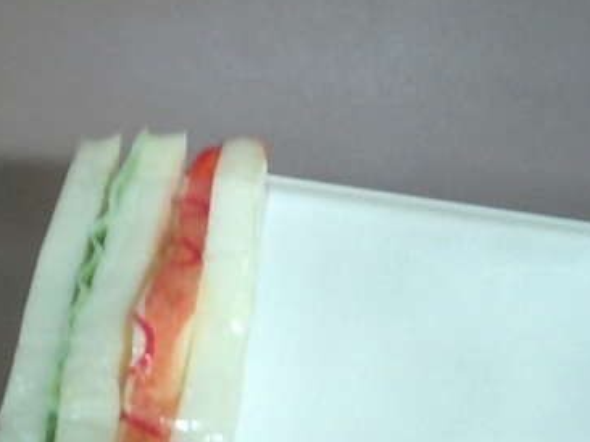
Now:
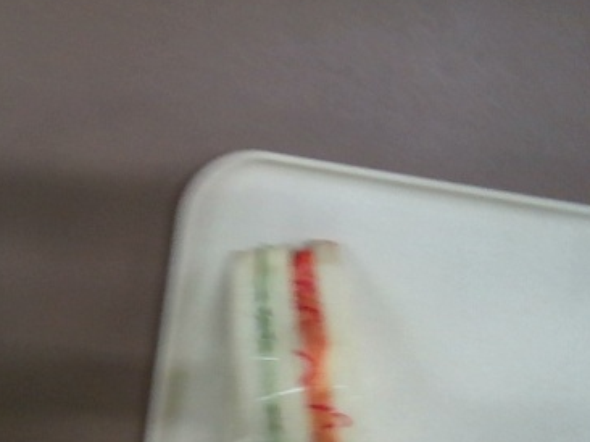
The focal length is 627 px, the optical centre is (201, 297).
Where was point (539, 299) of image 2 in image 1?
[462, 289]
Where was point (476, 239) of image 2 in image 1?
[408, 239]
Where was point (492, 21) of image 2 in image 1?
[417, 45]
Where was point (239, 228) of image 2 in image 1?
hidden
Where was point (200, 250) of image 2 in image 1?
hidden
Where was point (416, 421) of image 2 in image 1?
[362, 405]
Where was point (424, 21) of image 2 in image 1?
[359, 44]
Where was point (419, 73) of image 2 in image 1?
[356, 91]
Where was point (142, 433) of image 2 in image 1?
hidden
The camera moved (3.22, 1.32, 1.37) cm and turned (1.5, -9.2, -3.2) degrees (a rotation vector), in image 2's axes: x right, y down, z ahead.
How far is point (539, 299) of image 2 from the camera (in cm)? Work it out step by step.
In image 1: (462, 289)
Lens distortion: small
Corrected for the turn = (462, 289) rotated by (-1.5, 9.2, 3.2) degrees = (589, 324)
Disparity in x = 589 - 539 = 50 px
Pixels from centre = 589 - 201 = 388 px
Depth = (focal length * move right - pixels from centre * move ahead) / disparity = (627 * 3.22 - 388 * 1.37) / 50 = (2018.94 - 531.56) / 50 = 1487.38 / 50 = 29.7 cm
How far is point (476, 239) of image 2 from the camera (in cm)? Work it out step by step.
In image 1: (408, 239)
Lens distortion: small
Corrected for the turn = (408, 239) rotated by (-1.5, 9.2, 3.2) degrees = (529, 267)
Disparity in x = 529 - 476 = 53 px
Pixels from centre = 529 - 201 = 328 px
Depth = (focal length * move right - pixels from centre * move ahead) / disparity = (627 * 3.22 - 328 * 1.37) / 53 = (2018.94 - 449.36) / 53 = 1569.58 / 53 = 29.6 cm
